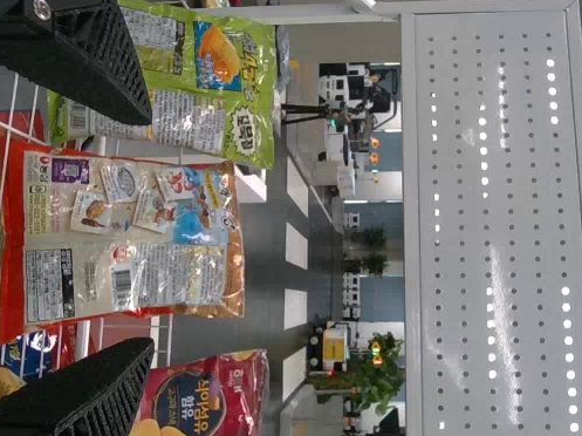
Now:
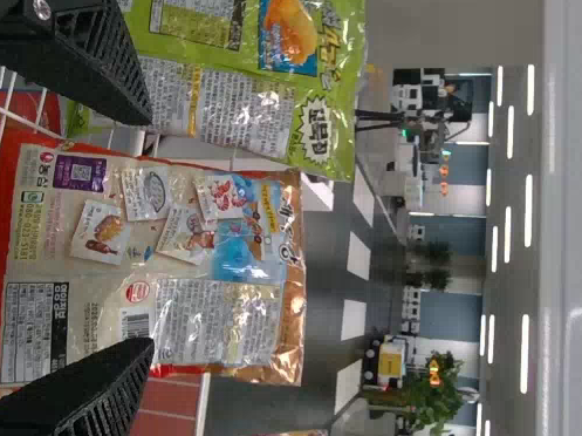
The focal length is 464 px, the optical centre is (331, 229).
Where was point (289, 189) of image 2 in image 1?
[226, 176]
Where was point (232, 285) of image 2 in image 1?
[189, 247]
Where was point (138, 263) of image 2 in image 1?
[120, 233]
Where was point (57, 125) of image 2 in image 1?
[43, 137]
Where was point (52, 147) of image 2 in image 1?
[46, 152]
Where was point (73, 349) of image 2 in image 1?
[78, 297]
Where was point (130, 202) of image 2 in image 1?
[109, 190]
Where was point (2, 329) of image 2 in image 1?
[26, 284]
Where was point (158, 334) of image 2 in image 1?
[137, 285]
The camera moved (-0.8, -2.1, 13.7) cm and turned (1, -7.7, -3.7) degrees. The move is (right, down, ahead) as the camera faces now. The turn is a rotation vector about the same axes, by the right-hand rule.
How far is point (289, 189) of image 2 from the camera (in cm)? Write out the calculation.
Same point in image 1: (226, 176)
Lens distortion: small
With the camera's turn undone = (226, 176) rotated by (-1, 7.7, 3.7) degrees = (293, 181)
Shift in y = 181 − 189 = -8 px, too small to triangulate
Depth ≈ 36.5 cm
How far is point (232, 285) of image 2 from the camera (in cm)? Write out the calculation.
Same point in image 1: (189, 247)
Lens distortion: small
With the camera's turn undone = (189, 247) rotated by (-1, 7.7, 3.7) degrees = (254, 247)
Shift in y = 247 − 285 = -38 px
Pixels from centre = 247 − 229 = 18 px
Depth = (focal length × move down − pixels from centre × move ahead) ÷ shift = (464 × (-2.1) − 18 × 13.7) ÷ (-38) = (-974.4 − 246.6) ÷ (-38) = -1221 ÷ (-38) = 32.1 cm
